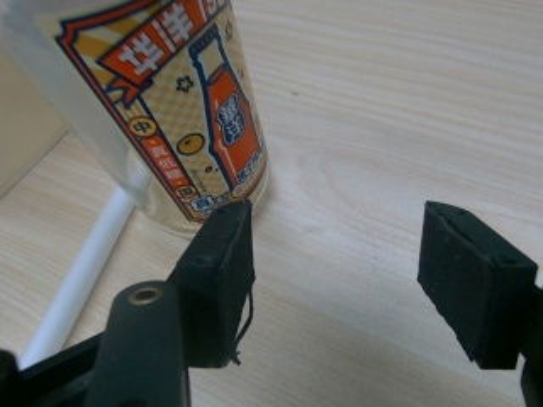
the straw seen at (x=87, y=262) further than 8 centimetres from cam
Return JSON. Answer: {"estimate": true}
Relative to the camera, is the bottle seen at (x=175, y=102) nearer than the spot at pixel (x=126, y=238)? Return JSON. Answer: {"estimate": true}
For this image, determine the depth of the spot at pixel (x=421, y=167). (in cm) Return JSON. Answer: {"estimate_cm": 17.6}
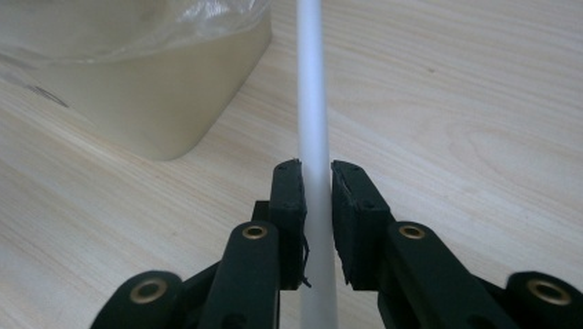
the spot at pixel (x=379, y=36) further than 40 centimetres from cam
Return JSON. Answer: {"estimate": false}
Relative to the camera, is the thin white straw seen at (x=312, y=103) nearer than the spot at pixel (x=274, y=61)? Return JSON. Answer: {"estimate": true}
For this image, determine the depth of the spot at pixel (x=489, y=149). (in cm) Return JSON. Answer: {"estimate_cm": 18.0}
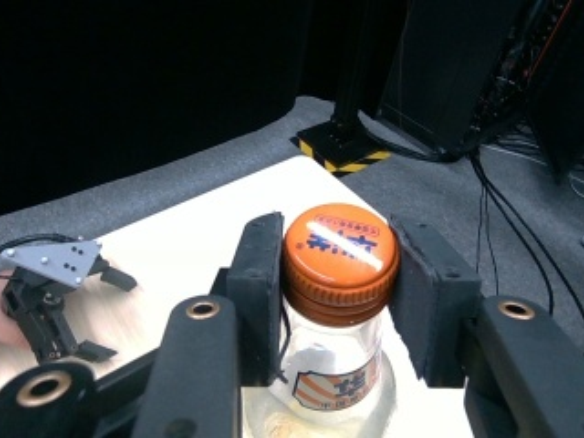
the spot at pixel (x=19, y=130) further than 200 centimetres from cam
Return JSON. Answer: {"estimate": false}
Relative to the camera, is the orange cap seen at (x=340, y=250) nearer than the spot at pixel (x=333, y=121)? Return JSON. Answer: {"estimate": true}
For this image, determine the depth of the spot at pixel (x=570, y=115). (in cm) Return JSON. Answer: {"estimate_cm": 156.5}
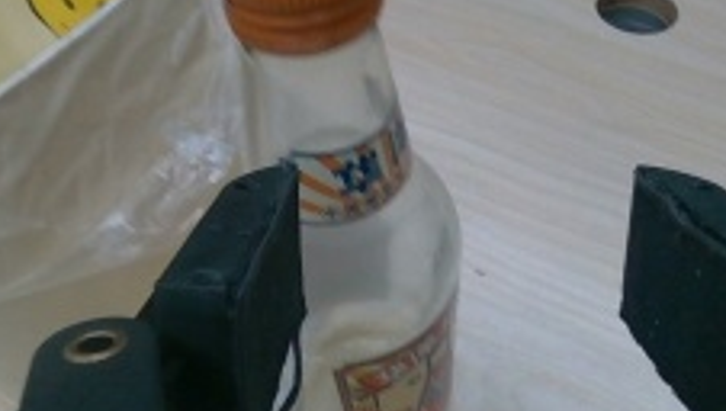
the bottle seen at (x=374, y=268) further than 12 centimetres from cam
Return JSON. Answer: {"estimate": true}
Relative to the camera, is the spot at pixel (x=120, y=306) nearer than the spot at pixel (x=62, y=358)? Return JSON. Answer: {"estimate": false}
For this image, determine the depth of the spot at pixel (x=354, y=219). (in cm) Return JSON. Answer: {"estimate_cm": 14.6}
